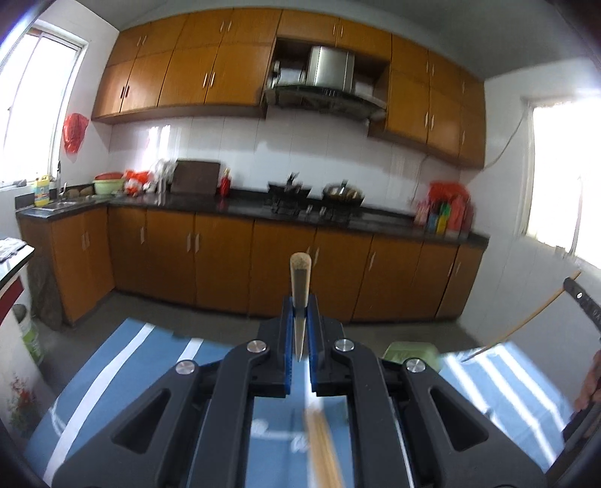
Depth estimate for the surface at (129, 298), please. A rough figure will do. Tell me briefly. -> I'd estimate 1.4 m.
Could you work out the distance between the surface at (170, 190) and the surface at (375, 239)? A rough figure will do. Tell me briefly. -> Roughly 1.7 m in a straight line.
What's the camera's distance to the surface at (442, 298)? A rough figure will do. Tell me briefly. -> It's about 1.6 m away.
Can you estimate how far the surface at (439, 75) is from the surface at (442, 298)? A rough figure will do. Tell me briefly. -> Around 1.9 m, point to point.
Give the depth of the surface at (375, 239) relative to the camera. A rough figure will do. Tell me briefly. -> The camera is 1.5 m from the surface at (375, 239).
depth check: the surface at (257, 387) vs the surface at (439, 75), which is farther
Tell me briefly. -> The surface at (439, 75).
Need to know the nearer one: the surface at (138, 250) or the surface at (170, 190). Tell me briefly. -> The surface at (138, 250) sits closer.
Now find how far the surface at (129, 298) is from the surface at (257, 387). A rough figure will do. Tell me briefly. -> The distance is about 1.9 m.
